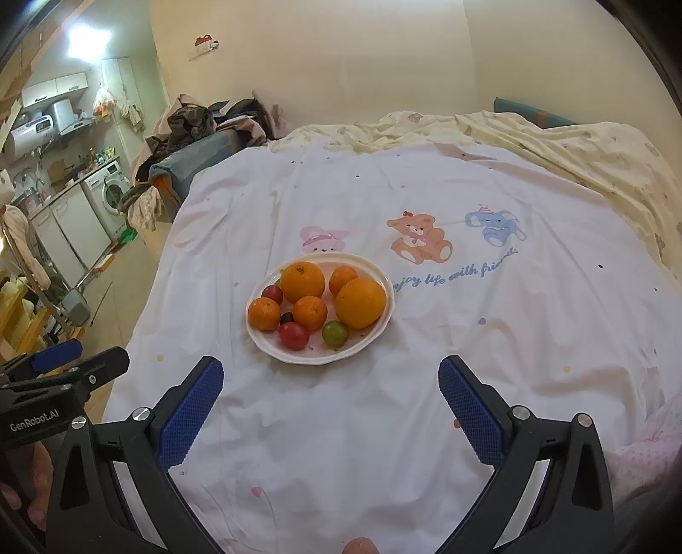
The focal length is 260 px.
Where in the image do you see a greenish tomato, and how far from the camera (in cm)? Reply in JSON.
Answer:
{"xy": [333, 333], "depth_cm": 30.6}

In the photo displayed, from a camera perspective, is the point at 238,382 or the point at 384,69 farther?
the point at 384,69

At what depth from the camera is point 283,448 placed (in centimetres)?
21.8

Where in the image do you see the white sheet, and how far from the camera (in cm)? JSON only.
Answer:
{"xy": [469, 323], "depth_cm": 29.2}

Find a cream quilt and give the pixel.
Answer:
[575,154]

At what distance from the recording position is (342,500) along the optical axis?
15.9cm

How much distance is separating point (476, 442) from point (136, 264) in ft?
7.11

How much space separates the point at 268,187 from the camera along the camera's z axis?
2.219ft

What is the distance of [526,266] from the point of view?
0.32 metres

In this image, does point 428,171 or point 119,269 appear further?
point 119,269

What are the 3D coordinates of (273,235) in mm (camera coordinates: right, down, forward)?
(-111, -94, 492)

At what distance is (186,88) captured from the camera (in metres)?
1.19

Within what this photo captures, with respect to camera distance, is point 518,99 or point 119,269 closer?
point 518,99

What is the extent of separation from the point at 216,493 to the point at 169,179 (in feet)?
2.03

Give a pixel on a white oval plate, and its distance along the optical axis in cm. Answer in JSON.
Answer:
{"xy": [273, 351], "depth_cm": 29.7}

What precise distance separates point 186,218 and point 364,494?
60.5 cm

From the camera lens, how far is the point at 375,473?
0.18 meters

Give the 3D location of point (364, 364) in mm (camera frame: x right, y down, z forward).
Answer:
(37, 89, 281)

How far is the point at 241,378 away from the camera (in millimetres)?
287

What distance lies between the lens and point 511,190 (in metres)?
0.51

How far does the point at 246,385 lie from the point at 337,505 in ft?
0.56
